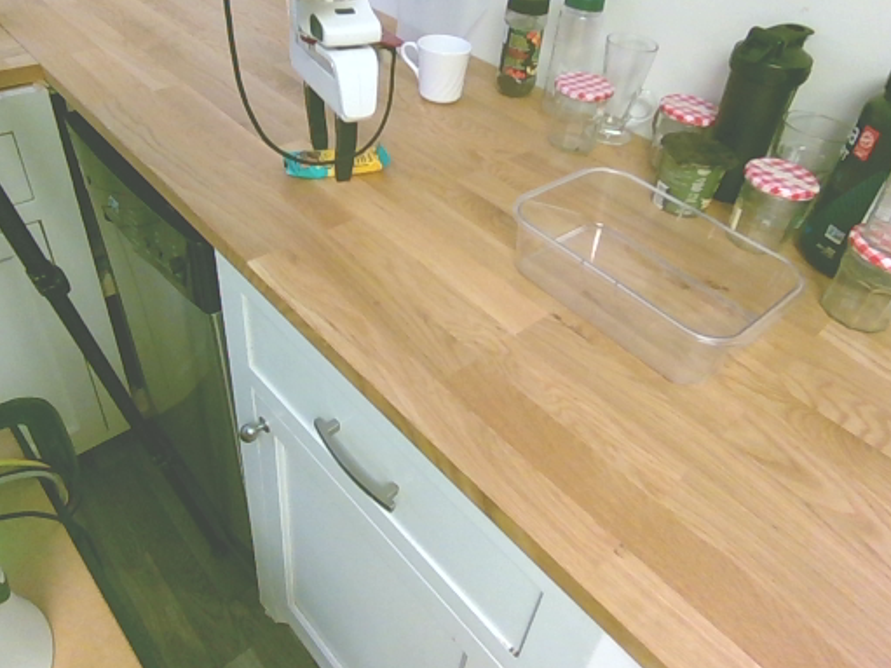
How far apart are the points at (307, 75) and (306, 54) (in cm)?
2.4
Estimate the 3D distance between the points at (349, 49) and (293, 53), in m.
0.17
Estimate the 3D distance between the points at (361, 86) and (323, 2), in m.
0.10
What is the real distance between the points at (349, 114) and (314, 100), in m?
0.14
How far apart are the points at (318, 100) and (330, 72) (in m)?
0.12
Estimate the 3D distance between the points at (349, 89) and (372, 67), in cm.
3.4
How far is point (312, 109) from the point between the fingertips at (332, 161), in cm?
6.9
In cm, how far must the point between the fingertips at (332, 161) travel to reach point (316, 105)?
7.2
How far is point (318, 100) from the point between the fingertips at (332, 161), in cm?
7.7
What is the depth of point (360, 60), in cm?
71.8
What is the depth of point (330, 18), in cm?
70.8
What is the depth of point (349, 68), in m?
0.71
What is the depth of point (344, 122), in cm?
78.2
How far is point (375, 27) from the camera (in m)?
0.72
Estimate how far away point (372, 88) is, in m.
0.73
